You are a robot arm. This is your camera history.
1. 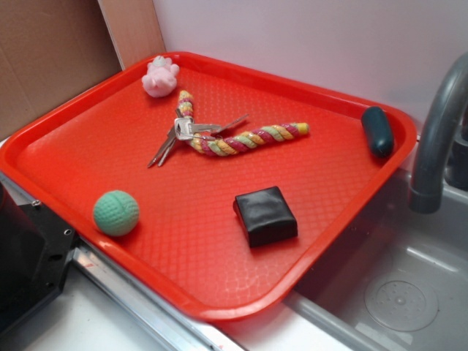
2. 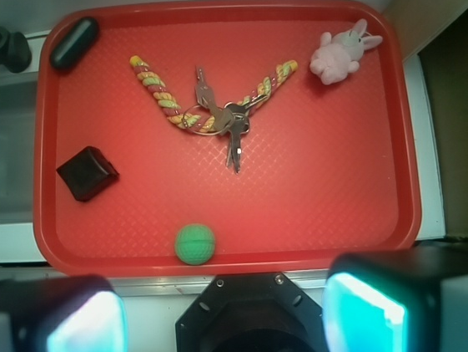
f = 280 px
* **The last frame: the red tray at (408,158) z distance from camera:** 29.2 cm
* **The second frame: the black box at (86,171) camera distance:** 27.8 cm
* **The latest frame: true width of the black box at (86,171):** 4.9 cm
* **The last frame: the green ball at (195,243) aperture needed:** 3.9 cm
